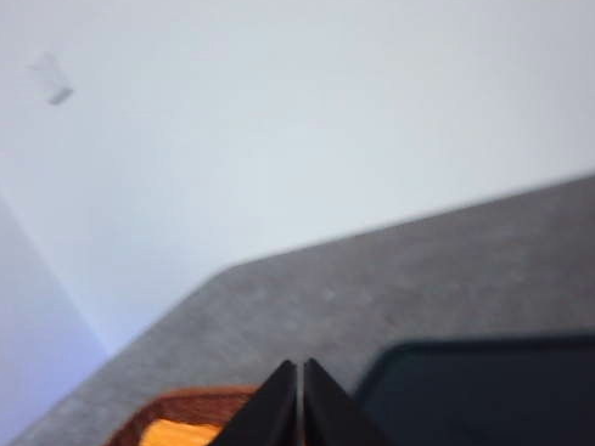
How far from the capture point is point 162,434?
1.496ft

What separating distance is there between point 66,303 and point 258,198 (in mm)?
759

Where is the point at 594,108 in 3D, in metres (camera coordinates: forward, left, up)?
(0.658, -0.350, 0.134)

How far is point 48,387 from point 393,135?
3.756 ft

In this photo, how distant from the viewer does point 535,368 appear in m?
0.388

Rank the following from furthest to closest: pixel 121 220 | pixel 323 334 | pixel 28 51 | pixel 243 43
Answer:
pixel 121 220 > pixel 28 51 > pixel 243 43 > pixel 323 334

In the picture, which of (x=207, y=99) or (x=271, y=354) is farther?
(x=207, y=99)

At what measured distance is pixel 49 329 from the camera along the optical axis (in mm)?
1435

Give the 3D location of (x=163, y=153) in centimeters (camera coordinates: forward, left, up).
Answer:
(106.9, 25.8, 13.4)

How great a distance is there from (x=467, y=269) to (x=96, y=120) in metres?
0.826

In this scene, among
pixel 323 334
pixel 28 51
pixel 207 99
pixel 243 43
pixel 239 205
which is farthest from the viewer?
pixel 28 51

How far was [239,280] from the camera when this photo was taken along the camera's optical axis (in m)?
1.010

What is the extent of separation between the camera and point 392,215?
0.873 m

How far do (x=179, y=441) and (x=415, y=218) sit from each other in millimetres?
530

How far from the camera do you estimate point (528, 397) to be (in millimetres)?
365

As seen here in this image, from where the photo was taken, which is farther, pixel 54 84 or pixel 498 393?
pixel 54 84

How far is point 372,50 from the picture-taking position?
76.9 cm

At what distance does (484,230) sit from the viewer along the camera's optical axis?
0.675 metres

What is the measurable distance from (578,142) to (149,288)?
3.170 ft

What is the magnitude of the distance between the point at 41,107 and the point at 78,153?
0.393ft

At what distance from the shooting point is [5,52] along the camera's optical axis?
1166mm

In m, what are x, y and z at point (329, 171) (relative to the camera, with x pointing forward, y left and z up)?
(0.898, -0.052, 0.083)

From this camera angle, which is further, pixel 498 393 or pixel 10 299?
pixel 10 299
